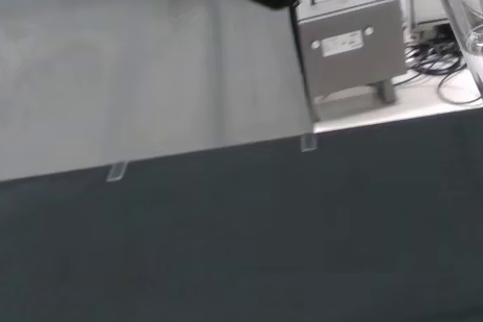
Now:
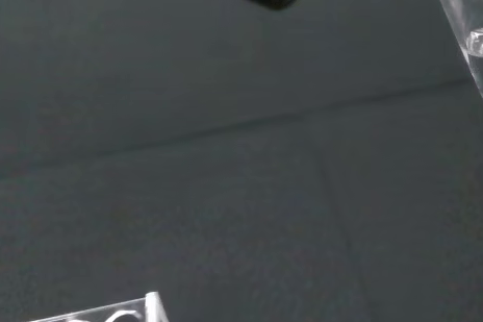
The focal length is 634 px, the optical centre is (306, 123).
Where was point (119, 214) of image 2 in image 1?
out of view
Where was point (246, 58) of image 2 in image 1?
[470, 237]
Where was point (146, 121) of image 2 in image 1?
[384, 294]
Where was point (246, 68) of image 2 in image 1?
[471, 247]
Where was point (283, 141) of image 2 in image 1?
out of view
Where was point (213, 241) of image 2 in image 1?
out of view
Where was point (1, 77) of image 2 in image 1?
[257, 241]
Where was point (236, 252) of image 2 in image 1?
out of view
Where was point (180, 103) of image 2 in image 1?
[413, 279]
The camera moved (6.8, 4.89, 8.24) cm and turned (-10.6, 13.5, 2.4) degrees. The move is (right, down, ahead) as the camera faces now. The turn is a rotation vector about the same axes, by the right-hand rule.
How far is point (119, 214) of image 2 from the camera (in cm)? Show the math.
Match in image 1: out of view, so can't triangulate
Depth by eye ≈ 46.9 cm
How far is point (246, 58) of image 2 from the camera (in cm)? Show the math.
Match in image 1: (470, 237)
Lens distortion: small
With the camera's turn undone = (470, 237) rotated by (10.6, -13.5, -2.4) degrees = (317, 113)
Disparity in x = 317 - 246 = 71 px
Pixels from centre = 317 - 306 = 11 px
Depth = (focal length * move right - pixels from centre * move ahead) / disparity = (634 * 6.8 - 11 * 8.24) / 71 = (4311.2 - 90.64) / 71 = 4220.56 / 71 = 59.4 cm
